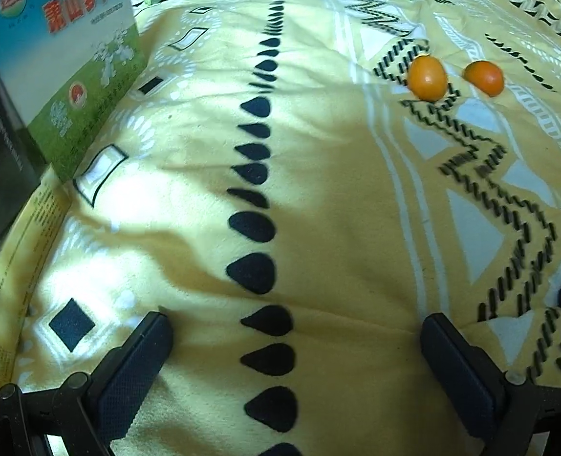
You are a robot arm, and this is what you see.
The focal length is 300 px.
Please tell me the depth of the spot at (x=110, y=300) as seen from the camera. About 4.0 in from the camera.
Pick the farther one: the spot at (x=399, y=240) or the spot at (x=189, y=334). The spot at (x=399, y=240) lies farther out.
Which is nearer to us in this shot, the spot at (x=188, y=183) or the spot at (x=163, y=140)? That's the spot at (x=188, y=183).
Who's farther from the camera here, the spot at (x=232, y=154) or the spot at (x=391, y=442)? My answer is the spot at (x=232, y=154).
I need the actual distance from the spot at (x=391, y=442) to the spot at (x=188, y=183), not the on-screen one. The distance is about 4.8 in.
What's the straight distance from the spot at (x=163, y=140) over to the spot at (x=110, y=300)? Close to 3.4 in.
